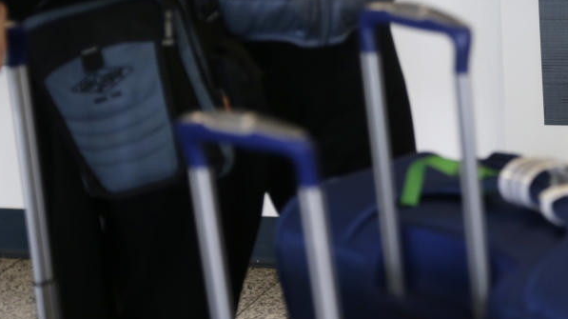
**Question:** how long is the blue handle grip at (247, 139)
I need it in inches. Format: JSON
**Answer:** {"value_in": 6.0}

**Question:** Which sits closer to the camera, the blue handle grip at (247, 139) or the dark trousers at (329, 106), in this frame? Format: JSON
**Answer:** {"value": "blue handle grip"}

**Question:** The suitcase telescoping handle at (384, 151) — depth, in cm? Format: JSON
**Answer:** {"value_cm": 207.8}

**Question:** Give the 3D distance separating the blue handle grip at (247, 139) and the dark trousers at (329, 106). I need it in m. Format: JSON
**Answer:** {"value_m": 0.915}

